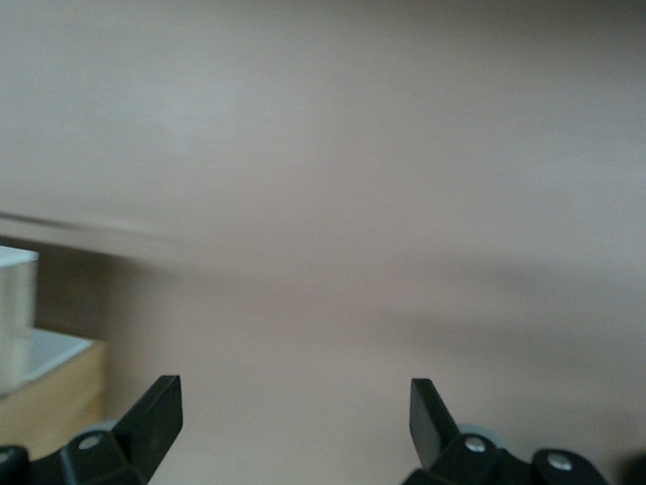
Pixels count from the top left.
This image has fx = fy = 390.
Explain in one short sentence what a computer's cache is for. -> A cache keeps often-used data close at hand so that it can be fetched faster.
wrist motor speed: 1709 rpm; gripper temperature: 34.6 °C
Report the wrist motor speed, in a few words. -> 1709 rpm
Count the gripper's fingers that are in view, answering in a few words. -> two fingers
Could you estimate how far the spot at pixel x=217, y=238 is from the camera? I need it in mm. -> approximately 491 mm
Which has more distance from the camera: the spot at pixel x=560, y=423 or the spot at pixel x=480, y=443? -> the spot at pixel x=560, y=423
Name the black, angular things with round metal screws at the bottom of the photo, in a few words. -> gripper fingers
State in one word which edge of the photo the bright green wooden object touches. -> Left, but it's light tan, not green.
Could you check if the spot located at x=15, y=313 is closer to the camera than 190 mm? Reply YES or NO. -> NO
